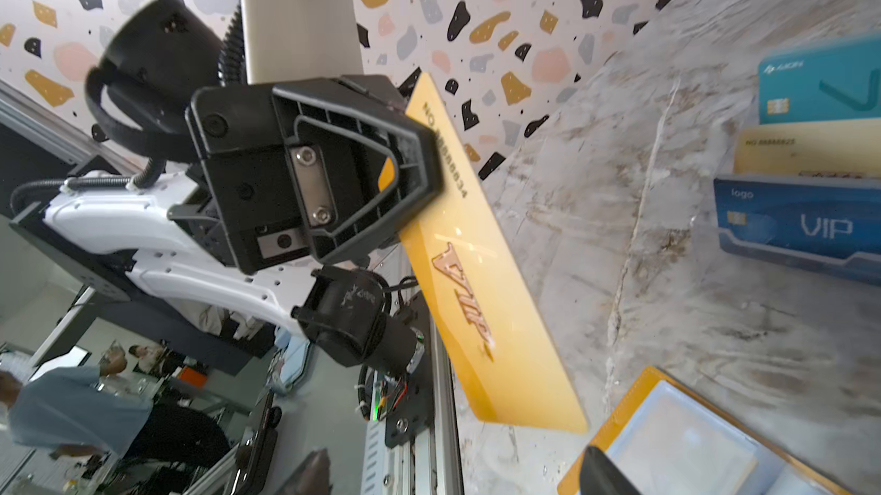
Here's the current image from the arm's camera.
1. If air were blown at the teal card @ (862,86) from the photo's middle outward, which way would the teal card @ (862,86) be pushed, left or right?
right
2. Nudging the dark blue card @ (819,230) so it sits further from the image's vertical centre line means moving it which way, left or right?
right
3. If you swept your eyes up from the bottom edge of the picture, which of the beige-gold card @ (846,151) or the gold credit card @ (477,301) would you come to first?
the gold credit card
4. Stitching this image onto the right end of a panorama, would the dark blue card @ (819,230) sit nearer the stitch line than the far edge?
no
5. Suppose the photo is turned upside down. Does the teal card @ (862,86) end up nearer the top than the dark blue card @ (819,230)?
no
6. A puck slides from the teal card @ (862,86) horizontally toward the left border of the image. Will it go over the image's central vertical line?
yes
